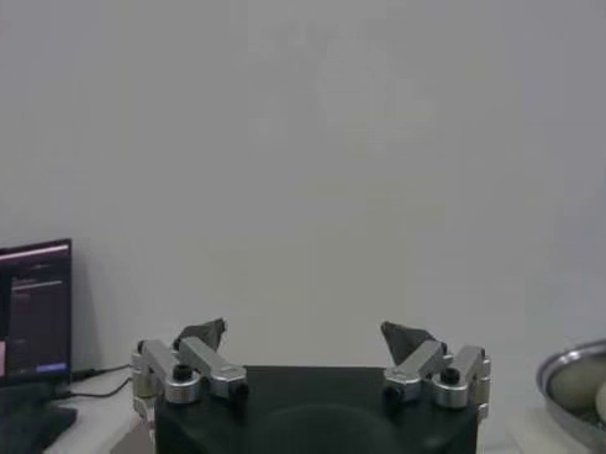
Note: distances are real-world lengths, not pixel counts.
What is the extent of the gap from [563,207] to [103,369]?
841 millimetres

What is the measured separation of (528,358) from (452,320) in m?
0.135

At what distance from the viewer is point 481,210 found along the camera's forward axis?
68.8 cm

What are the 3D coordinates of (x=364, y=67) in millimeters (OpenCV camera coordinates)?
(107, -278, 718)

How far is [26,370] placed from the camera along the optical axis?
25.98 inches

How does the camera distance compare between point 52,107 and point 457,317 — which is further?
point 52,107

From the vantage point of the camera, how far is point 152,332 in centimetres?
71.9

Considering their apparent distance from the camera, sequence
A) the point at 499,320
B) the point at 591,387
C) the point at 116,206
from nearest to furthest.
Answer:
the point at 591,387, the point at 499,320, the point at 116,206

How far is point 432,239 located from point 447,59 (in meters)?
0.309

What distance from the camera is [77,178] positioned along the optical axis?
0.746 m

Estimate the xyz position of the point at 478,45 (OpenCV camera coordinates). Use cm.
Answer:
(29.8, -30.9, 70.5)

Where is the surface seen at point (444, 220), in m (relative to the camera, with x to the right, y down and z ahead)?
(0.238, -0.011, 0.693)

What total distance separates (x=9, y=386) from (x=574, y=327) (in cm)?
93.6

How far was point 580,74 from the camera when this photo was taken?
68.7cm

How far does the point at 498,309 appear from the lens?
0.679 m

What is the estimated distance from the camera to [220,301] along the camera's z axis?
2.344ft

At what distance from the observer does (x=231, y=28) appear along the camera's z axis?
740mm

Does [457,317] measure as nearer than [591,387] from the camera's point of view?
No

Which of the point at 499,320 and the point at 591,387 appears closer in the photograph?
the point at 591,387

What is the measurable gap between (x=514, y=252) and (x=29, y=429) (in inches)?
28.45

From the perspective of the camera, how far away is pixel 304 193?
714 millimetres

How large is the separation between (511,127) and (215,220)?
528 mm

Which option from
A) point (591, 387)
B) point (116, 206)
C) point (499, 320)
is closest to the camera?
point (591, 387)
